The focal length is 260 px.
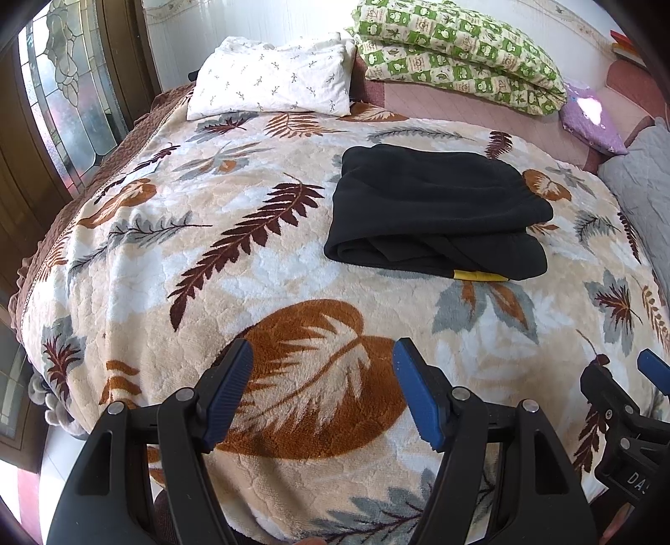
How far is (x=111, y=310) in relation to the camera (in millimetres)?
167

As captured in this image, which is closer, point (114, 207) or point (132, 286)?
point (132, 286)

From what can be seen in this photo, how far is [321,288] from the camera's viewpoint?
0.202m

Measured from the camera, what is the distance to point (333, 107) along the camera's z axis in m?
0.446

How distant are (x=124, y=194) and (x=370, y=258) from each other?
0.393 meters

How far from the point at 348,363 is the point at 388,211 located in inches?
4.55

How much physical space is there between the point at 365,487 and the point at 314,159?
0.375m

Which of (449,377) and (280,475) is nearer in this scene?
(280,475)

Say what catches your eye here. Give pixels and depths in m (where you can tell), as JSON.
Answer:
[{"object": "folded green checked quilt", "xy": [457, 46]}, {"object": "leaf-patterned blanket", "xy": [260, 260], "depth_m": 0.220}, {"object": "yellow strip", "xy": [480, 276], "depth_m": 0.202}, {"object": "white pillow", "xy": [272, 80], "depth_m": 0.421}, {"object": "stained-glass door", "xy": [71, 97]}]

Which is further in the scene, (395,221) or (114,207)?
(114,207)

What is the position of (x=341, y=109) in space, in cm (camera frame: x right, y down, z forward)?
(3.8, -33.9, 44.8)

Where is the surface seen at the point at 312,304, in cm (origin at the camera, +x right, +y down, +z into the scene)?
(-0.8, 2.2, 19.1)

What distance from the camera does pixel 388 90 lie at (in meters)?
0.478

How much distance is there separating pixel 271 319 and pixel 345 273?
71 millimetres

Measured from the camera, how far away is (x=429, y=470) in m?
0.115

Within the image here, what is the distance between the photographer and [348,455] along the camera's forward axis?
126mm

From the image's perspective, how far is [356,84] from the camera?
493mm

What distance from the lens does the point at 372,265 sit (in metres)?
0.214
